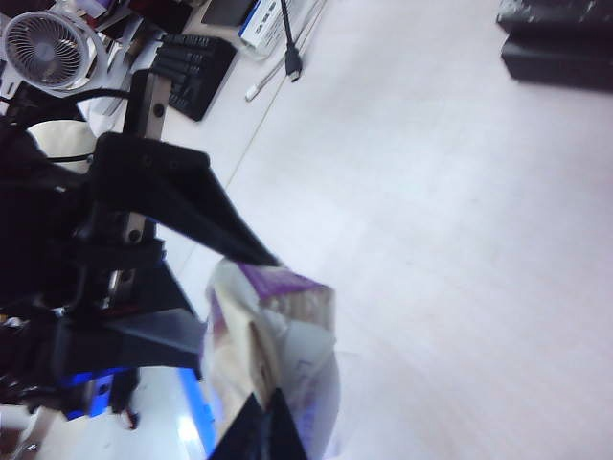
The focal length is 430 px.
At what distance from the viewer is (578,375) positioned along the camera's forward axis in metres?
0.21

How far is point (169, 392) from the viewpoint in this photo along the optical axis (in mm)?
483

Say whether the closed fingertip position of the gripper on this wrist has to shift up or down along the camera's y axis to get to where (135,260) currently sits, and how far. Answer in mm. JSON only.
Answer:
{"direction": "up", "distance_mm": 22}

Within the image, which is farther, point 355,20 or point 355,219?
point 355,20

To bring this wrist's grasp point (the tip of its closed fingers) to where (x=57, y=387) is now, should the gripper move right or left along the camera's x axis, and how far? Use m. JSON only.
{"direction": "left", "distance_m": 0.252}

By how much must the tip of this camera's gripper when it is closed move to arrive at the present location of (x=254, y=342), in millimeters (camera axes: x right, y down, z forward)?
(-4, -11, 5)

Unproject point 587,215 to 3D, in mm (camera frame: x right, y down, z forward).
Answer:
(148, -7, 235)

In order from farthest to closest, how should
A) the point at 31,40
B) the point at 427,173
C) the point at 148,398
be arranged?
the point at 31,40 → the point at 148,398 → the point at 427,173

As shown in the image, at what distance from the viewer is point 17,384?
442 mm

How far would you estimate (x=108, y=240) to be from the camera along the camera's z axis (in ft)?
0.67

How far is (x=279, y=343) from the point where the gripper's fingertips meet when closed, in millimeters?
13

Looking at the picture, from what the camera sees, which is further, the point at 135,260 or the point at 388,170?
the point at 388,170

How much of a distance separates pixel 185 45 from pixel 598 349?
800mm

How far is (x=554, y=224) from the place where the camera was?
24.6 centimetres

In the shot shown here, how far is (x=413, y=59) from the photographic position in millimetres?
384

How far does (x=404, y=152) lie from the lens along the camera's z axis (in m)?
0.35

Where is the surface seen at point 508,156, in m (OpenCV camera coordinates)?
(0.126, -0.046, 0.282)

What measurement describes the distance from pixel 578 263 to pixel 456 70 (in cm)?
18.2

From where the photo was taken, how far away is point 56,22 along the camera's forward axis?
1.17 m

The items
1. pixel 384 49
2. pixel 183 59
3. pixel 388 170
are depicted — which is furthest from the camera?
pixel 183 59

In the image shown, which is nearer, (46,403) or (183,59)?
(46,403)

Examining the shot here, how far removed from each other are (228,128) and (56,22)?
0.88 meters

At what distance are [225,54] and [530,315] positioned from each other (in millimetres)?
620

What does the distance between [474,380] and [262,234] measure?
27.1cm

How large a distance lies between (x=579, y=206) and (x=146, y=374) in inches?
19.44

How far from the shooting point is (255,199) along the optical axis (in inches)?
19.67

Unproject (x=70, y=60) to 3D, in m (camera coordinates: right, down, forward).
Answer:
(-0.677, -0.470, 1.225)
